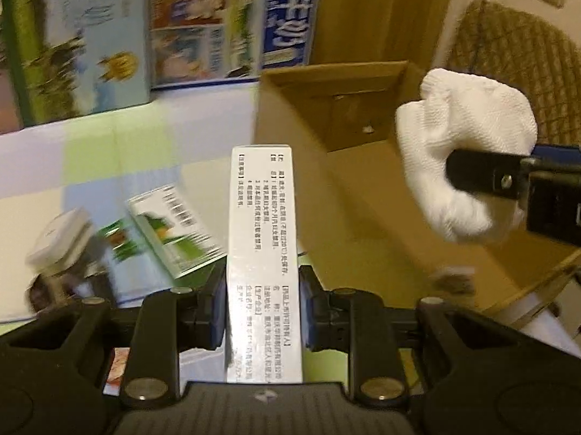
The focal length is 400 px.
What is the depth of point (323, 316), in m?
0.10
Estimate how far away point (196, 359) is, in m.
0.31
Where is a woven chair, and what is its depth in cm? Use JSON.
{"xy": [530, 60], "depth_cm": 69.5}
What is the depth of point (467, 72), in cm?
84.2
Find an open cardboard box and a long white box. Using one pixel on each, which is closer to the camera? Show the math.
Open cardboard box: at (329, 114), depth ≈ 50.8 cm
Long white box: at (262, 222), depth ≈ 14.9 cm
Depths: 14.9 < 50.8
Closer: long white box
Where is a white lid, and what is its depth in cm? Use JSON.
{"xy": [58, 259], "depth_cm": 31.8}
